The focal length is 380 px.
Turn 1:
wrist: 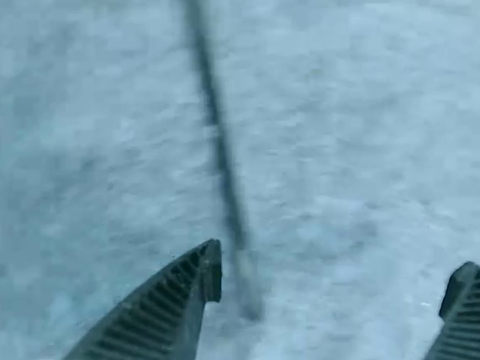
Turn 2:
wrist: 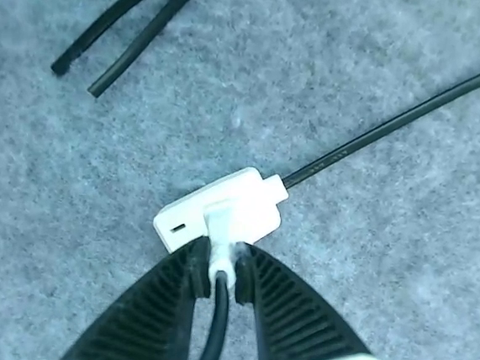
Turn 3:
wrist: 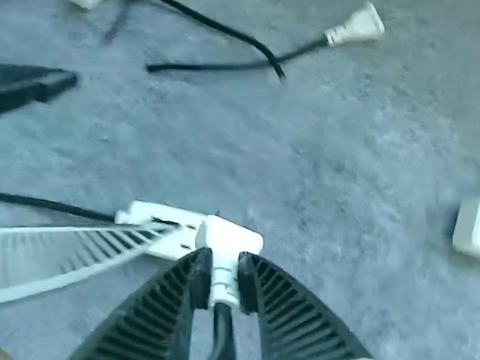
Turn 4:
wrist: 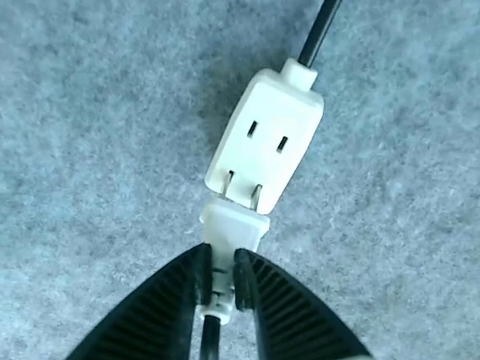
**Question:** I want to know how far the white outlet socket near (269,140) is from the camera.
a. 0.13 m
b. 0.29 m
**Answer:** a. 0.13 m

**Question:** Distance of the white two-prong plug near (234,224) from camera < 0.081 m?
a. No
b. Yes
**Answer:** a. No

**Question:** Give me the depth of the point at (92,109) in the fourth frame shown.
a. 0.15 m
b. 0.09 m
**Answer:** a. 0.15 m

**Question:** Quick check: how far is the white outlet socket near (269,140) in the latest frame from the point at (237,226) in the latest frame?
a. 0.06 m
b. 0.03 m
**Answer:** b. 0.03 m

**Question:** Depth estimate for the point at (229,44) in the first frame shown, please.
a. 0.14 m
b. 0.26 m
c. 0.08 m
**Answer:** a. 0.14 m

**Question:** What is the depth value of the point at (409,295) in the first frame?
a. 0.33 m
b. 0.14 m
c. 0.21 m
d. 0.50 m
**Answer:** b. 0.14 m

